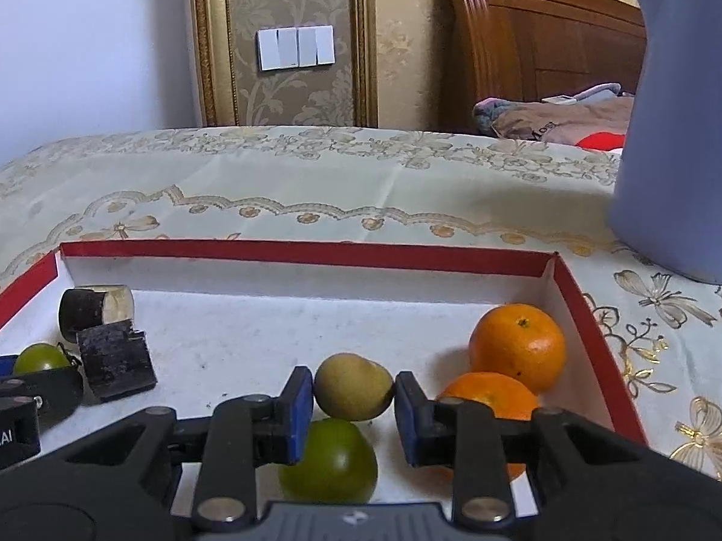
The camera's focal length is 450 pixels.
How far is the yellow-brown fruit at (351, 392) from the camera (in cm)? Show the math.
Physical span ≈ 2.1 cm
Opposite edges: (345, 420), (361, 356)
Span in the image = √((361 - 345)² + (420 - 356)²) = 66 px
Depth = focal length × physical span / span in the image = 450 × 2.1 / 66 = 14.3 cm
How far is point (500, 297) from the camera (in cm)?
24.2
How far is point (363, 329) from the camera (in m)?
0.232
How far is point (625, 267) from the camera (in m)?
0.278
